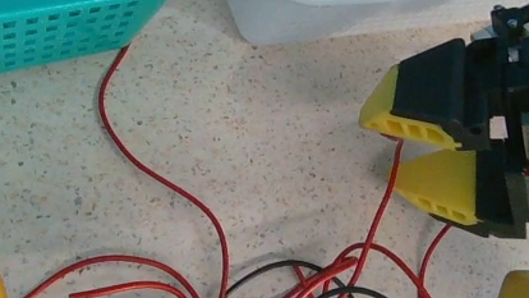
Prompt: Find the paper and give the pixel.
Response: No paper visible

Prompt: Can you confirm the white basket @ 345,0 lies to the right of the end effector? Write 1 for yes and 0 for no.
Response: 1

